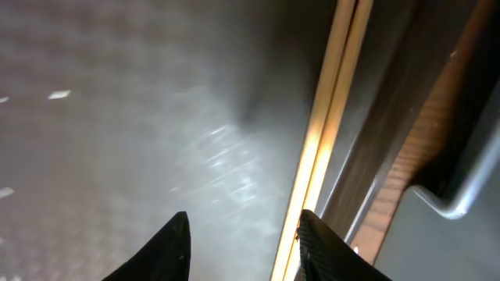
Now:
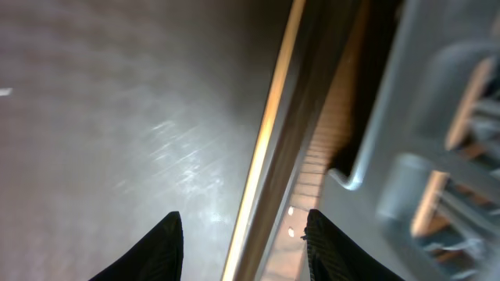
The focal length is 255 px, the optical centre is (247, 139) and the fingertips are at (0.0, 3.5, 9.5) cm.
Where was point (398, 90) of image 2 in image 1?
out of view
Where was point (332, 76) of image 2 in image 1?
[436, 78]
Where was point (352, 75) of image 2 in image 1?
[458, 71]
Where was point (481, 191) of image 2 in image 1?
out of view
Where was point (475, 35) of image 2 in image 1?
out of view
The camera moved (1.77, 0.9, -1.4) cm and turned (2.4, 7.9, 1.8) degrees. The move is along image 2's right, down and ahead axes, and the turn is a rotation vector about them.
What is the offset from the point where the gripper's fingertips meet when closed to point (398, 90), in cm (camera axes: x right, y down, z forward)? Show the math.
In image 1: out of view, so can't triangulate
Depth: about 10.5 cm
Right of the camera = (x - centre x) * depth / focal length = (398 - 247) * 10.5 / 255 = 6.2 cm
Down from the camera = (y - centre y) * depth / focal length = (90 - 139) * 10.5 / 255 = -2.0 cm
From the fingertips = (right, down, depth) - fingertips = (6.2, -2.0, 10.5) - (0.0, 3.5, 9.5) = (6.2, -5.5, 1.0) cm
Would closing now pinch that exact spot? no
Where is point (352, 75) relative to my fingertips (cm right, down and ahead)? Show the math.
In image 1: (458, 71)
Lens distortion: small
Without the rotation = (458, 71) rotated by (-2.4, -7.9, -1.8) degrees = (401, 83)
Shift in x = 401 - 352 = 49 px
Pixels from centre = 401 - 247 = 154 px
Depth = (focal length * move right - pixels from centre * move ahead) / shift = (255 * 1.77 - 154 * (-1.4)) / 49 = (451.35 - (-215.6)) / 49 = 666.95 / 49 = 13.6 cm
Right of the camera = (x - centre x) * depth / focal length = (352 - 247) * 13.6 / 255 = 5.6 cm
Down from the camera = (y - centre y) * depth / focal length = (75 - 139) * 13.6 / 255 = -3.4 cm
From the fingertips = (right, down, depth) - fingertips = (5.6, -3.4, 13.6) - (0.0, 3.5, 9.5) = (5.6, -6.9, 4.1) cm
Would closing now pinch that exact spot? no
